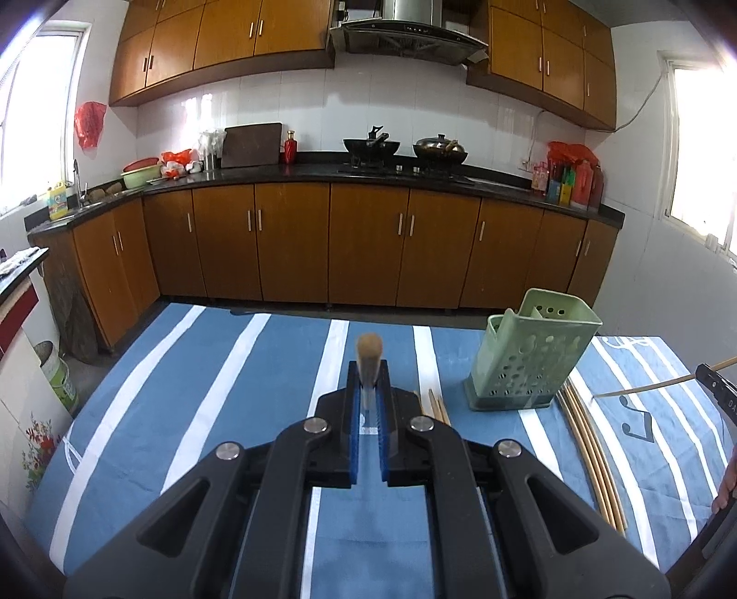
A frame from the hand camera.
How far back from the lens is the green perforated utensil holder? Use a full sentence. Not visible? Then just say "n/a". The green perforated utensil holder appears at a camera distance of 26 centimetres.
